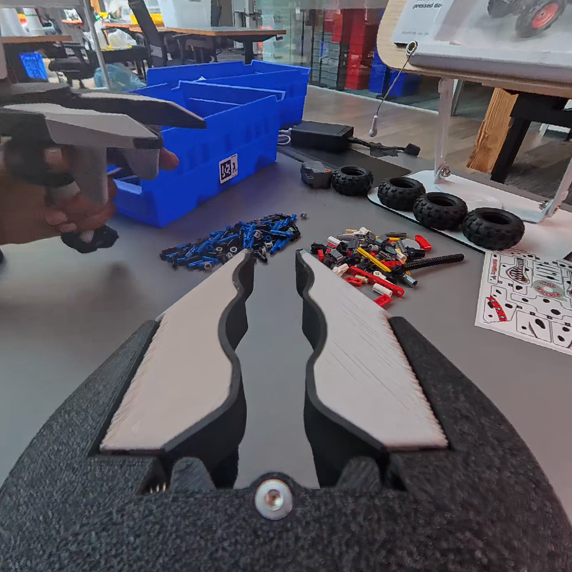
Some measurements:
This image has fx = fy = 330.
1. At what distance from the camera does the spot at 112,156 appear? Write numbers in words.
eleven inches
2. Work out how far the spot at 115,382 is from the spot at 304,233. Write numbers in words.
thirteen inches
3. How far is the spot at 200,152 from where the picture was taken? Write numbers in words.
fifteen inches
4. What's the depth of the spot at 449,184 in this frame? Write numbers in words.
eighteen inches
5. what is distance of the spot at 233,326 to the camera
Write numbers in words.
four inches
